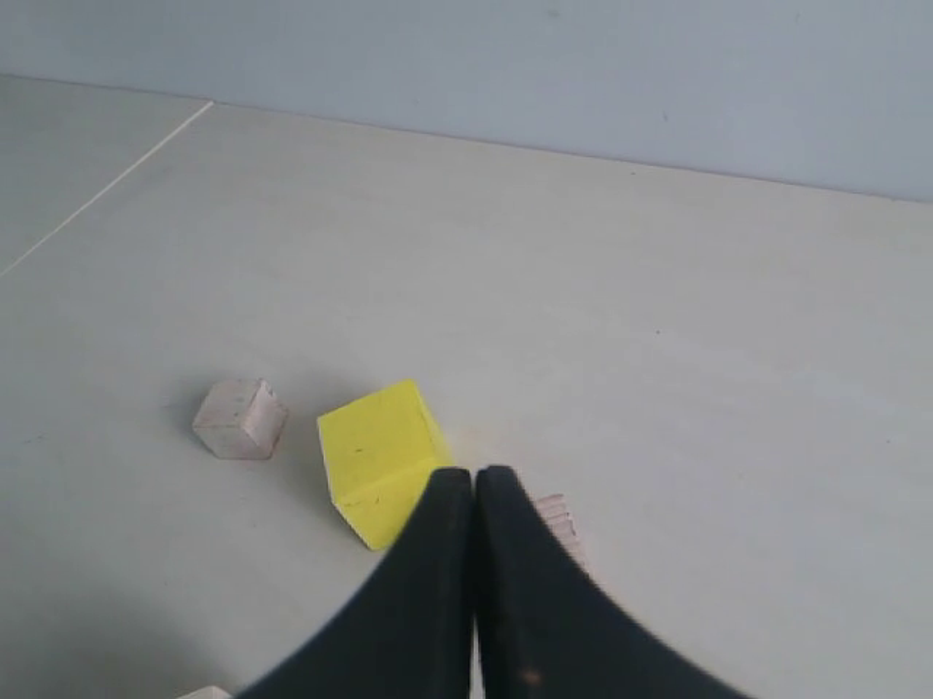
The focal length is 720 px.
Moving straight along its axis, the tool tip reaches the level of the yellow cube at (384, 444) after two hundred forty-three millimetres.
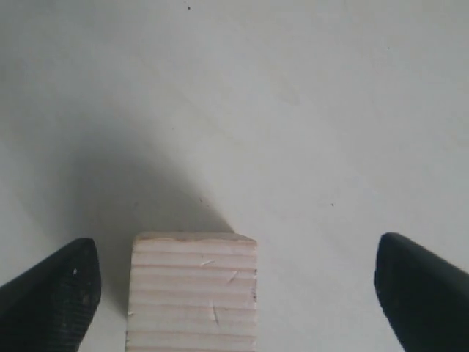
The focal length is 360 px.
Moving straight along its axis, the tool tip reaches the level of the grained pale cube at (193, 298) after fourteen millimetres.
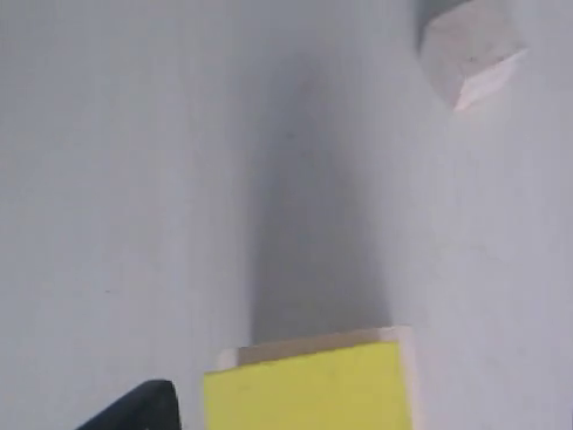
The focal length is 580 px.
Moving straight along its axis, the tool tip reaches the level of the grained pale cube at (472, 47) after two hundred thirty-two millimetres.
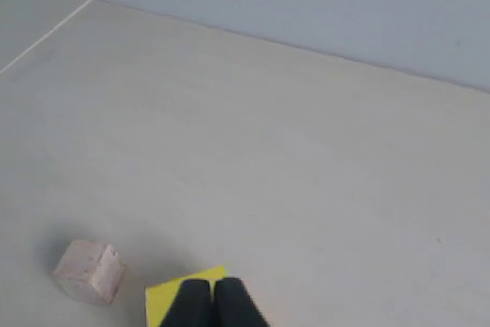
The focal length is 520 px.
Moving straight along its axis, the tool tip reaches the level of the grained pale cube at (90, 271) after two hundred eighty-five millimetres.
